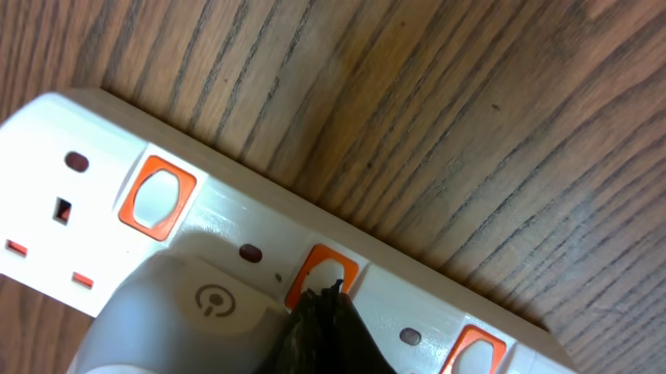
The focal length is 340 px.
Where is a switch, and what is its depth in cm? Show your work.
Pixel: (156, 198)
Opposite edges: (143, 225), (169, 172)
Span in pixels = sqrt((169 - 143)^2 + (225 - 172)^2) = 59 px
Actual span: about 1.7 cm
Depth = focal length * actual span / span in pixels = 340 * 1.7 / 59 = 9.8 cm
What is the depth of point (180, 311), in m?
0.073
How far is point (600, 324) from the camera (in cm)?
12.3
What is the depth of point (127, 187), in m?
0.094
